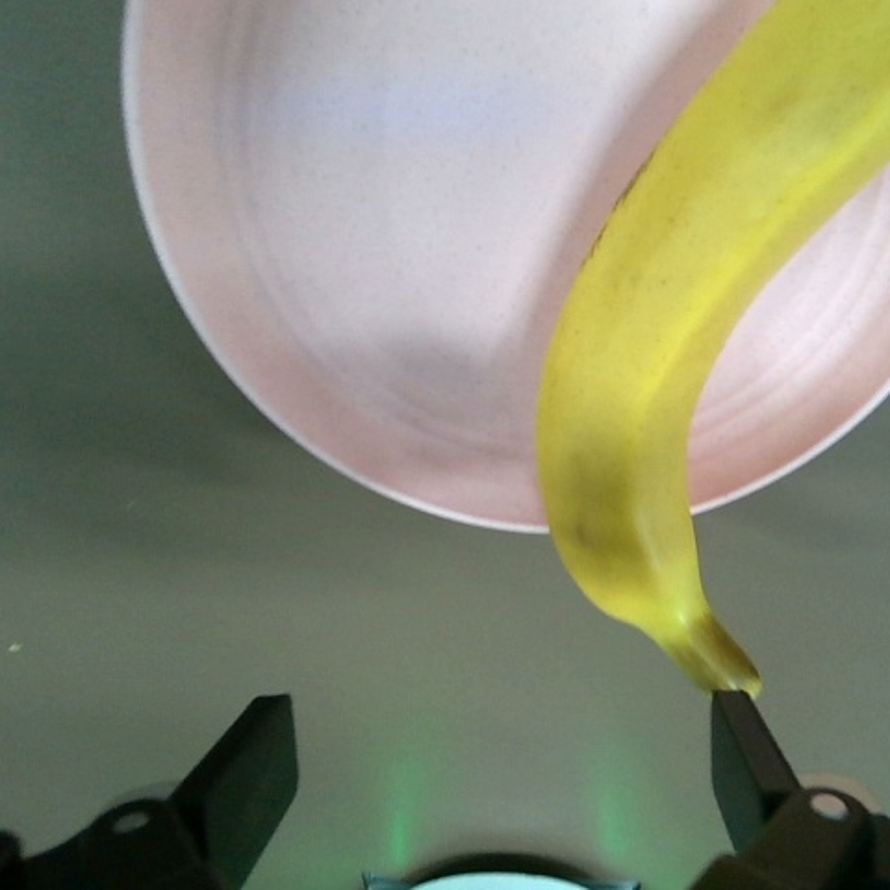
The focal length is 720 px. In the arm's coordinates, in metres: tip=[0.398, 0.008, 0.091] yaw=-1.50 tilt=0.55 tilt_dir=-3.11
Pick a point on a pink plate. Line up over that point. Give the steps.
Pink plate: at (381, 184)
Going straight down, the gripper lands at: (520, 473)
Gap right in the picture ≈ -0.033 m
Gap up in the picture ≈ 0.091 m
Picture right, in the arm's axes = (cos(yaw), sin(yaw)) = (cos(-1.50), sin(-1.50)) = (0.071, -0.997)
Picture up, in the arm's axes = (-sin(yaw), cos(yaw)) = (0.997, 0.071)
Move = gap right × picture right + gap up × picture up = -0.033 × (0.071, -0.997) + 0.091 × (0.997, 0.071) = (0.088, 0.039) m
New position = tip + move = (0.398, 0.008) + (0.088, 0.039) = (0.486, 0.047) m
Distance to move = √(0.088² + 0.039²) = 0.096 m
Already lined up (within 0.02 m)? 0.096 ≥ 0.02, so no
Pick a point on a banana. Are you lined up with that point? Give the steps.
Banana: at (833, 84)
Going straight down, the gripper lands at: (520, 473)
Gap right in the picture ≈ 0.060 m
Gap up in the picture ≈ 0.122 m
Picture right, in the arm's axes = (cos(yaw), sin(yaw)) = (cos(-1.50), sin(-1.50)) = (0.071, -0.997)
Picture up, in the arm's axes = (-sin(yaw), cos(yaw)) = (0.997, 0.071)
Move = gap right × picture right + gap up × picture up = 0.060 × (0.071, -0.997) + 0.122 × (0.997, 0.071) = (0.126, -0.051) m
New position = tip + move = (0.398, 0.008) + (0.126, -0.051) = (0.524, -0.043) m
Distance to move = √(0.126² + (-0.051)²) = 0.136 m
Lined up (within 0.02 m)? 0.136 ≥ 0.02, so no
